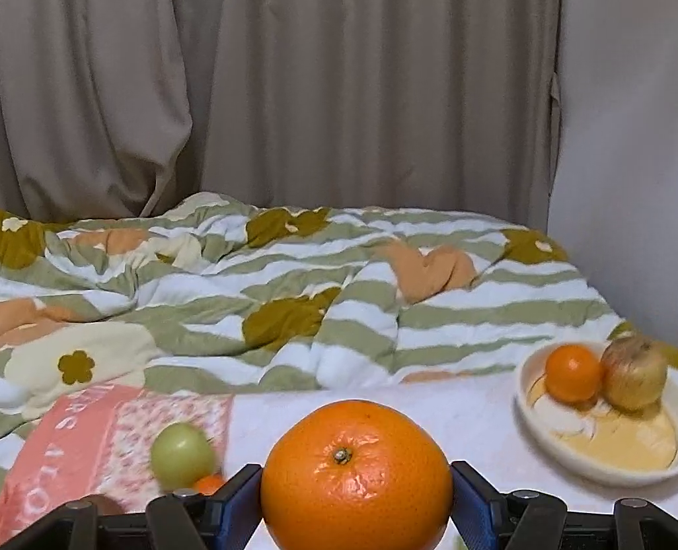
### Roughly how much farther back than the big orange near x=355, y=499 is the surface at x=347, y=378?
0.60 m

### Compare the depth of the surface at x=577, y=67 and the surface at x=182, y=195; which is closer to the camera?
the surface at x=577, y=67

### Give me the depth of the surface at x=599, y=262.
1.21 m

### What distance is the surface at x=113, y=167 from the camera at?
1.33 m

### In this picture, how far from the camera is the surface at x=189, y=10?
1.21 m

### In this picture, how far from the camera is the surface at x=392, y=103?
1.43 m

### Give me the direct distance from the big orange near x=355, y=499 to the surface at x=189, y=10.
1.43 m

